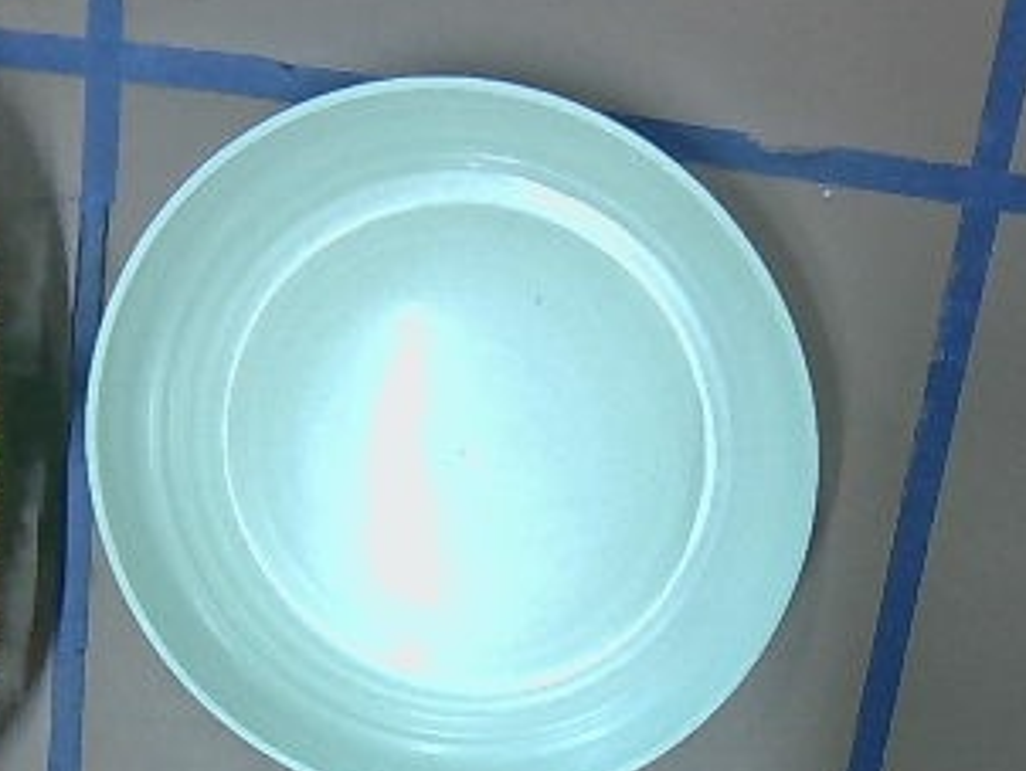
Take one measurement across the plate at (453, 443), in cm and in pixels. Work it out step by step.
Real span ≈ 19.5 cm
Opposite edges: (90, 444), (813, 444)
Span in pixels = 813 - 90 = 723 px
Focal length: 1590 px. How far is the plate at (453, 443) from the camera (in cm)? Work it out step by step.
Depth = focal length × real span / span in pixels = 1590 × 19.5 / 723 = 42.9 cm
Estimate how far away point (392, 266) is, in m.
0.428
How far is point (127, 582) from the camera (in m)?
0.437
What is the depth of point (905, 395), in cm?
43.5
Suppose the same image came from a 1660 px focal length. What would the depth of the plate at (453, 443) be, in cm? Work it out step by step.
Depth = focal length × real span / span in pixels = 1660 × 19.5 / 723 = 44.8 cm
